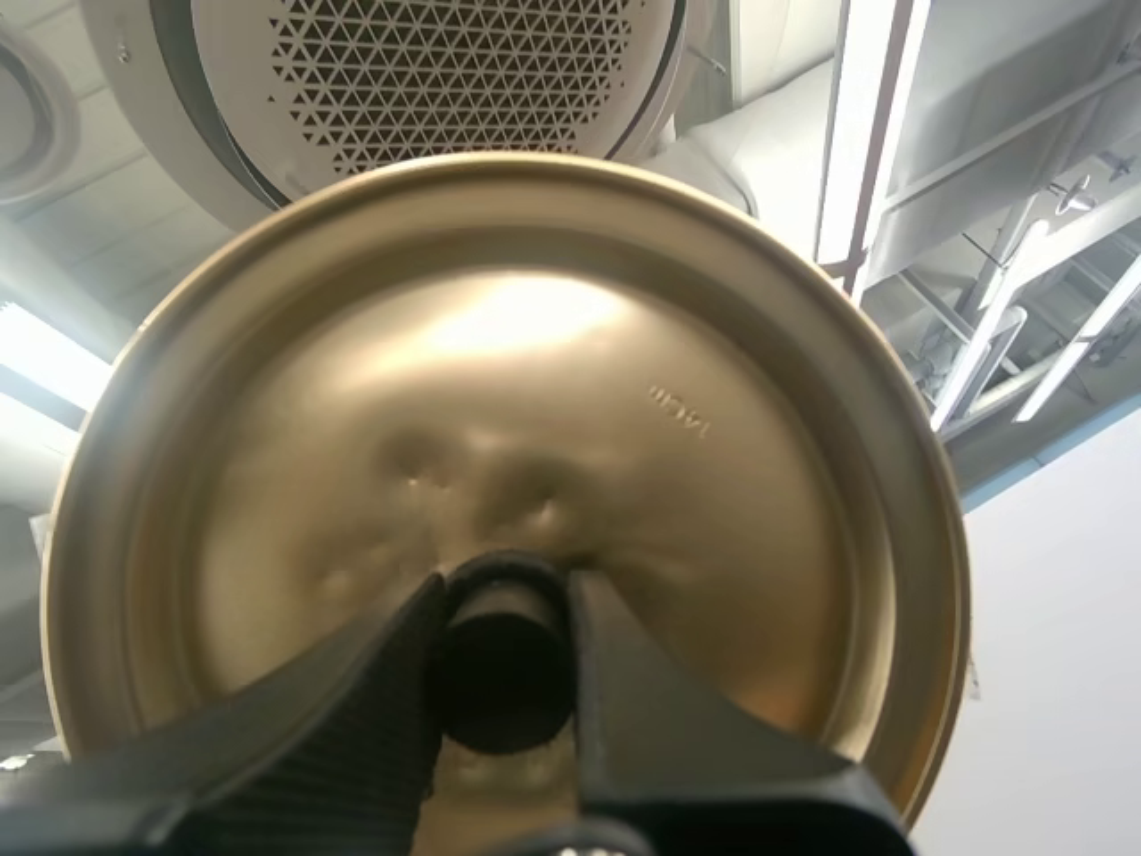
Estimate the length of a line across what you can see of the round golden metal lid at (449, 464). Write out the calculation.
Physical size ≈ 16.7 cm
Edge pixels: (84, 438), (954, 501)
Apparent size = sqrt((954 - 84)^2 + (501 - 438)^2) = 872 px
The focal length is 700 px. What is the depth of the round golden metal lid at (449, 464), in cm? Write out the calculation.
Distance from the camera = focal length * physical size / apparent size = 700 * 16.7 / 872 = 13.4 cm
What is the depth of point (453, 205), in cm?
13.5
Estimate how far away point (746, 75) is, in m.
1.88
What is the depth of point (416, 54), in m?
0.92
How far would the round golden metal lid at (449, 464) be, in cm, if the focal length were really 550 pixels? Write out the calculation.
Distance from the camera = focal length * physical size / apparent size = 550 * 16.7 / 872 = 10.5 cm
